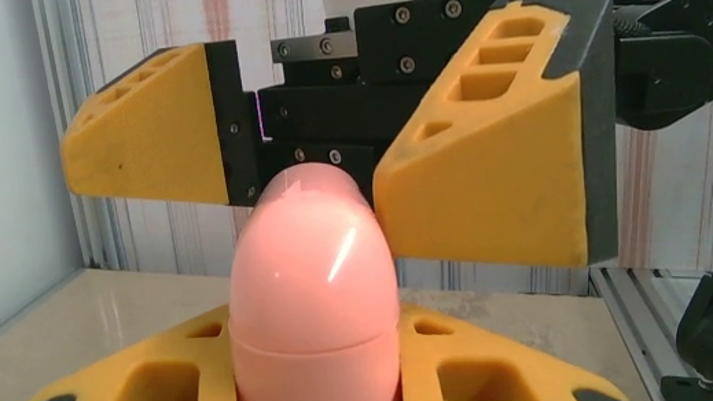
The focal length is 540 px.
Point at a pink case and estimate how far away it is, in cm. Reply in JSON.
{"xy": [315, 300], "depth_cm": 5.9}
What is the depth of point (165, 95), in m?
0.170
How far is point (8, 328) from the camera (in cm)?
66.4
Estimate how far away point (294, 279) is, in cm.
6.0
